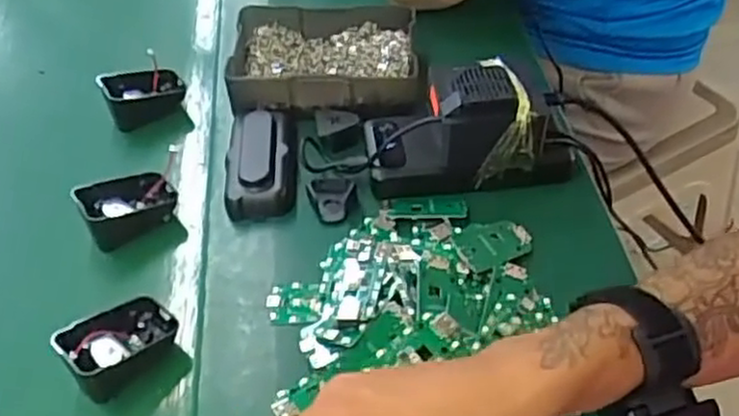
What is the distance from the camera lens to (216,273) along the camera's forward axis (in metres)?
0.507

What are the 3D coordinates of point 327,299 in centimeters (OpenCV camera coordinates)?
(-2.8, 6.0, 48.4)

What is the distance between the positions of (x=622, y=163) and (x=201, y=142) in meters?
0.525

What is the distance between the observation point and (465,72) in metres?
0.526

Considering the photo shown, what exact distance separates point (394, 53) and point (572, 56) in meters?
0.284

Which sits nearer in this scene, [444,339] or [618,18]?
[444,339]

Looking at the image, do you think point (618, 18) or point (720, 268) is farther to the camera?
point (618, 18)

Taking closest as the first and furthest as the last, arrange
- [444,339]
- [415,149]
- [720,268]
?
[720,268]
[444,339]
[415,149]

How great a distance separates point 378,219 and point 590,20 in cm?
40.7

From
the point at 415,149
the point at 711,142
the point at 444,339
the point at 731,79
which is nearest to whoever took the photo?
the point at 444,339

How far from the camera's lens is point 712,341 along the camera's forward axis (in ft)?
1.256

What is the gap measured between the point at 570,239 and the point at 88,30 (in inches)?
34.34

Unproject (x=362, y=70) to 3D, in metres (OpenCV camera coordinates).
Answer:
(-0.006, -0.121, 0.645)

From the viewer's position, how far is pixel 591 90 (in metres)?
0.811

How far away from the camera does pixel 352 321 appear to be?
450 mm

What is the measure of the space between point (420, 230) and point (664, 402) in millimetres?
205

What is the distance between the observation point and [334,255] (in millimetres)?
507

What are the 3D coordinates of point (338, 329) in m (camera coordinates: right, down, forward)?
(-0.019, 0.075, 0.451)

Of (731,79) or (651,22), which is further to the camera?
(731,79)

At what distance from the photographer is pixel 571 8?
791 millimetres

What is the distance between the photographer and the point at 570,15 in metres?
0.799

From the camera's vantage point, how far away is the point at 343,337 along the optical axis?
0.447m

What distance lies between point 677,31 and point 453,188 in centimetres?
41.3
